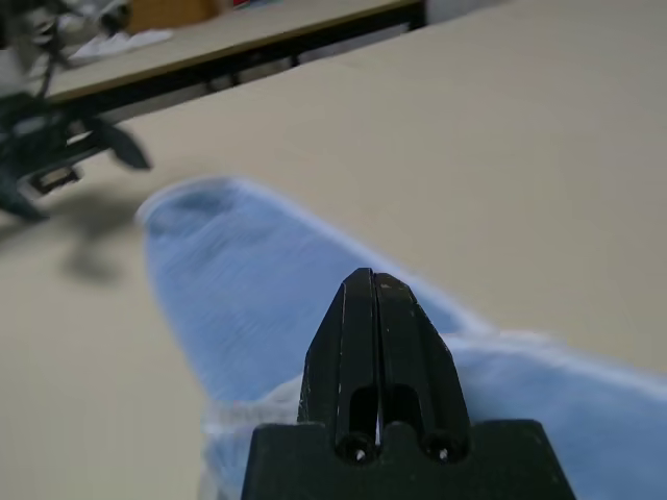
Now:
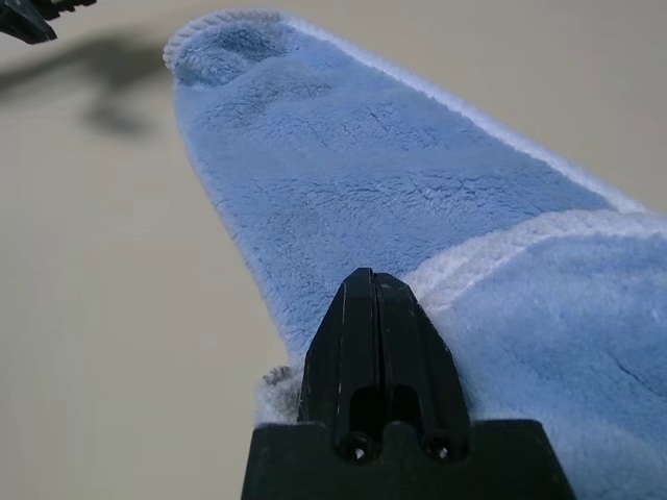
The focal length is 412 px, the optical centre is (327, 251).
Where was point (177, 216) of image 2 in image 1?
[138, 349]
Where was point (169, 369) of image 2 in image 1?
[124, 482]
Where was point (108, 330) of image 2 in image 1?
[75, 453]
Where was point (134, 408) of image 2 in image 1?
out of view
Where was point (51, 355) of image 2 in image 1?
[22, 482]
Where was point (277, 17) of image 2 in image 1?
[227, 181]
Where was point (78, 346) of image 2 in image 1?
[47, 470]
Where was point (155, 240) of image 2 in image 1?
[119, 371]
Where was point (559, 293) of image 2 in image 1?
hidden
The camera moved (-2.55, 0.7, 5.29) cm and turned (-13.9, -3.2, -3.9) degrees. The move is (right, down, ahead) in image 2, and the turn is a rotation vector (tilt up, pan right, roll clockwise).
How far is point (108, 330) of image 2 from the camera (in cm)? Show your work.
In image 1: (75, 453)
Lens distortion: small
Corrected for the turn = (75, 453) rotated by (13.9, 3.2, 3.9) degrees = (115, 322)
Disparity in y = 322 − 330 = -8 px, too small to triangulate
Estimated depth ≈ 15.2 cm
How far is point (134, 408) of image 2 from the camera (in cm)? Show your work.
In image 1: out of view, so can't triangulate
Estimated depth ≈ 13.2 cm
